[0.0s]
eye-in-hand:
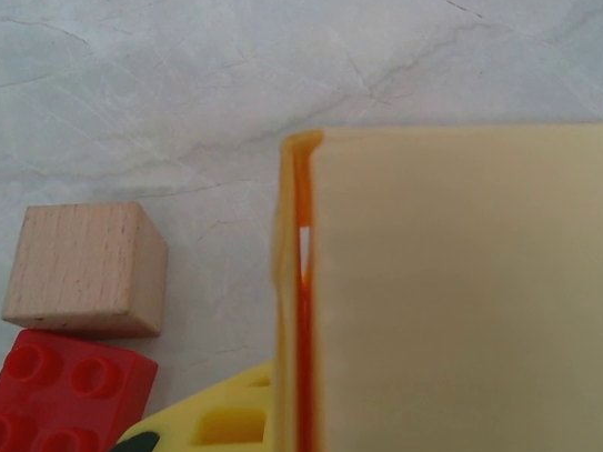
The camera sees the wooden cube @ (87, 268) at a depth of 10.6cm.
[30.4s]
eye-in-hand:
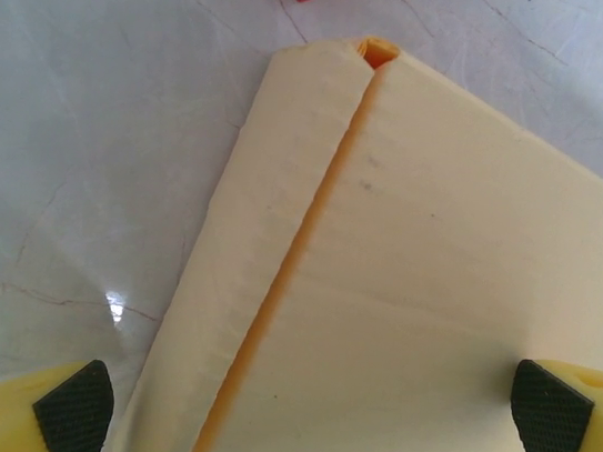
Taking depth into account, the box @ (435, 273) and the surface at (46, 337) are 8.5cm apart.
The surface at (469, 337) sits 9.6cm from the camera.
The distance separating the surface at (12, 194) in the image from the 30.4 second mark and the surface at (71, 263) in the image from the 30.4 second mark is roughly 1.8cm.
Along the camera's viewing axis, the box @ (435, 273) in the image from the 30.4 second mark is 8.8cm out.
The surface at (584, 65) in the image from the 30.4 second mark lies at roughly 12.0cm from the camera.
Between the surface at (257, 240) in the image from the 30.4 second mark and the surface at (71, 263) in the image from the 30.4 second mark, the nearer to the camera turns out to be the surface at (257, 240) in the image from the 30.4 second mark.
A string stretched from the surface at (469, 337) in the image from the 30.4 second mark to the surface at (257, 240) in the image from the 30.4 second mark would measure 5.5cm.
